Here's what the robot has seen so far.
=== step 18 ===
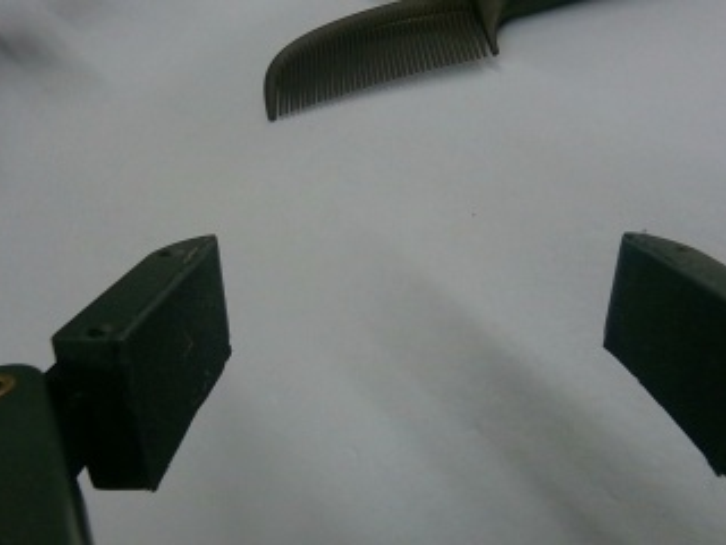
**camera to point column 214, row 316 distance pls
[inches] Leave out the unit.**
4

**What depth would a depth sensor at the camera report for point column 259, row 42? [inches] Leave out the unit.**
10

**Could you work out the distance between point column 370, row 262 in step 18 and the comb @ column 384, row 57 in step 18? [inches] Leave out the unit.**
4

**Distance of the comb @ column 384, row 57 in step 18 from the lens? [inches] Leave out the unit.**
9

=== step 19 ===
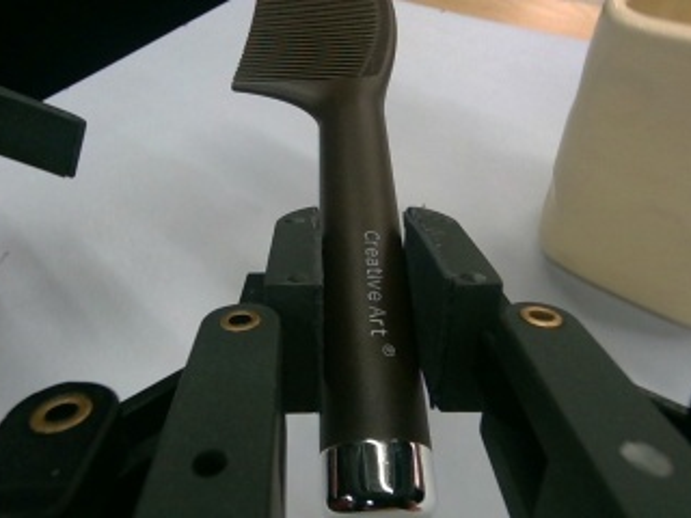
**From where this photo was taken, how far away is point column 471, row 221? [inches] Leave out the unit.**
9

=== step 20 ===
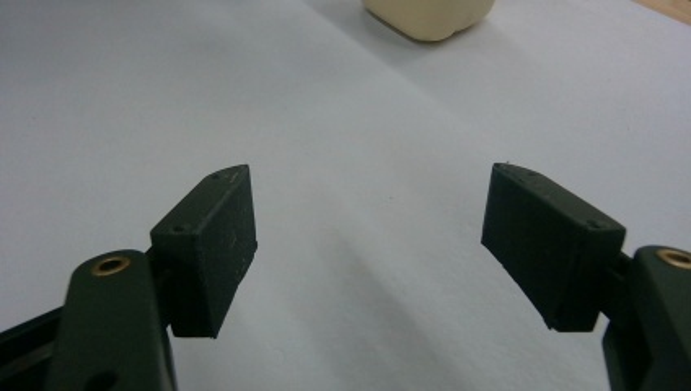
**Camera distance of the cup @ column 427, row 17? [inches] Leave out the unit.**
9

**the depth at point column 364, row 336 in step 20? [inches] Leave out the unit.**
6

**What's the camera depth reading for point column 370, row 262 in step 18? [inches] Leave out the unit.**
7

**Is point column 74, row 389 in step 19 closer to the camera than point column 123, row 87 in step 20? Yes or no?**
Yes.

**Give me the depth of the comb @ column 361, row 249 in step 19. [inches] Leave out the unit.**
4

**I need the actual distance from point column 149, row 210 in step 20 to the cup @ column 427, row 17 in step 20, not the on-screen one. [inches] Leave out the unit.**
8

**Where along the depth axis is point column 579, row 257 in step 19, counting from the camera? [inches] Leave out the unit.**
8

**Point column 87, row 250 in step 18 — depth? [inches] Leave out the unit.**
8

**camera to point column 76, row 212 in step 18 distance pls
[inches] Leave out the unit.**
9

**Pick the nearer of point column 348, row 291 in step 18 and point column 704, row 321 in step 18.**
point column 704, row 321 in step 18

